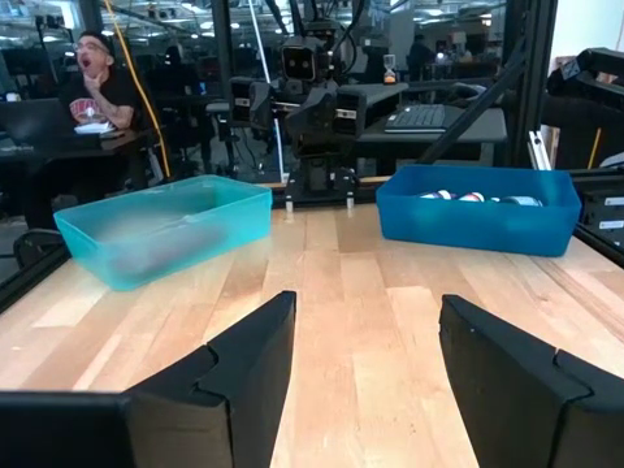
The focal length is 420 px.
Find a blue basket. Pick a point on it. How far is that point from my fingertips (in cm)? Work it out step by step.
Where the fingertips would meet: pixel (365, 311), depth ≈ 11.0 cm
Blue basket: pixel (488, 226), depth ≈ 54.4 cm
Forward = object depth - fingertip depth = 54.4 - 11.0 = 43.4 cm
Right of the fingertips ≈ 19.9 cm
Down from the fingertips ≈ -3.4 cm
Distance = √(forward² + right² + down²) = √(43.4² + 19.9² + (-3.4)²) = 47.9 cm
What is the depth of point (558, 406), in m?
0.059
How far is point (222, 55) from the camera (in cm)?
110.5
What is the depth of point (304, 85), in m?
0.567
